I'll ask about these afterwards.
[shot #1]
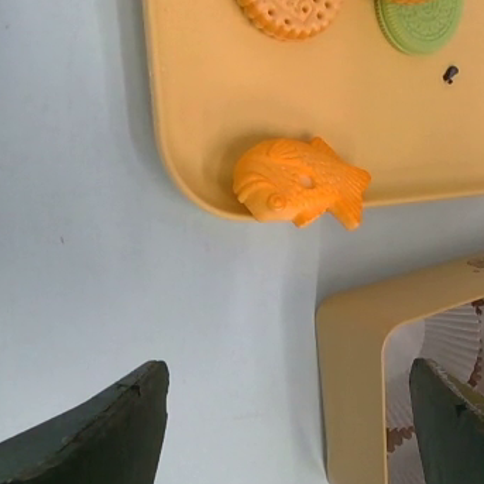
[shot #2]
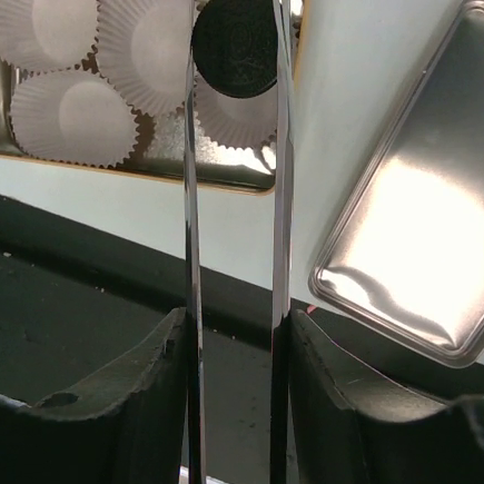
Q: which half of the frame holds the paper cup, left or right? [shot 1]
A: right
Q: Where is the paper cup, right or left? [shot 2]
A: left
